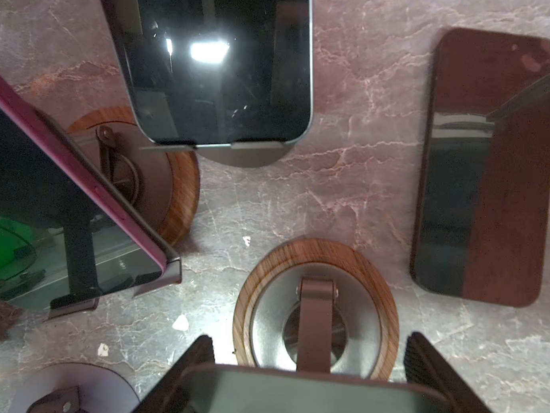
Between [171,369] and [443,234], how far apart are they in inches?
5.66

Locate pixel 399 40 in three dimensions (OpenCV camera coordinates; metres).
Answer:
(0.079, -0.098, 0.159)

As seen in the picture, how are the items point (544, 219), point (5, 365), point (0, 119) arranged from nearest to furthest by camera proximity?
point (0, 119), point (544, 219), point (5, 365)

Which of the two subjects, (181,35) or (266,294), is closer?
(181,35)

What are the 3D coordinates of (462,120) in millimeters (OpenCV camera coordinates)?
(111, -47, 145)

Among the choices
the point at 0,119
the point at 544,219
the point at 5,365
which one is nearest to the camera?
the point at 0,119

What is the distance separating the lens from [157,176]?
163mm

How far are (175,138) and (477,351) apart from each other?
191 mm

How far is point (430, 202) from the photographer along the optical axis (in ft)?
0.480

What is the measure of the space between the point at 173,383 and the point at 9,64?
0.754 ft

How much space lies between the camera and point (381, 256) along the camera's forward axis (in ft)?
0.506

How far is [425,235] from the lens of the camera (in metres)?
0.145

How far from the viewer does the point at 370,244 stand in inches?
6.12

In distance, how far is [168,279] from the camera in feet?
0.485

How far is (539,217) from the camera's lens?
0.448 ft

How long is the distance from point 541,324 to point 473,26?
17.3 centimetres

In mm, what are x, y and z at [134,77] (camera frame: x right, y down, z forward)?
(-51, -45, 105)

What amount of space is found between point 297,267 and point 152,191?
0.302 ft

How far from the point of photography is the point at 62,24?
18.9 cm

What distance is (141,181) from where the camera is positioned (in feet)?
0.536

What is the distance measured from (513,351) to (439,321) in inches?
1.75

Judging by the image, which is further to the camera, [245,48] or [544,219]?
[544,219]

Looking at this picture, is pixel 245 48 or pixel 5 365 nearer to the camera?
pixel 245 48
